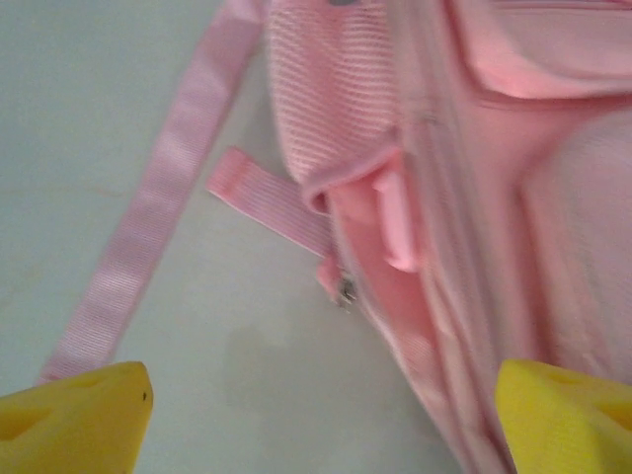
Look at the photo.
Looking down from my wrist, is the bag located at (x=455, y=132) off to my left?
no
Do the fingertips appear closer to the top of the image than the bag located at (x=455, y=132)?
No.
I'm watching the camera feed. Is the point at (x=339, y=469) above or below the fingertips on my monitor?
The point at (x=339, y=469) appears below the fingertips in the photo.
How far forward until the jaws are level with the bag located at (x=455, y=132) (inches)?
Around 2.7 in to go.
